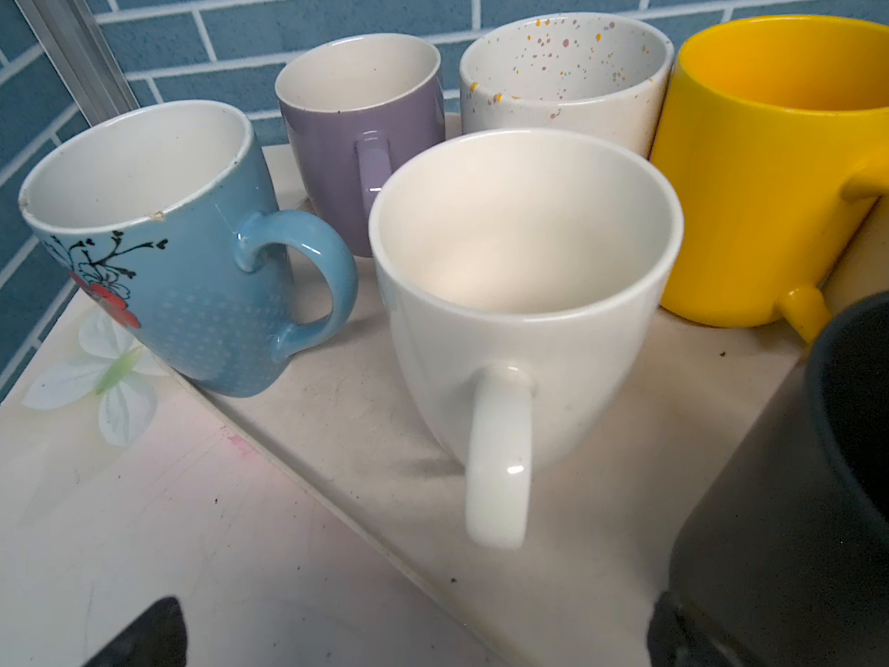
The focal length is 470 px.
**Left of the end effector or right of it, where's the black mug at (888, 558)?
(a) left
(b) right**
(b)

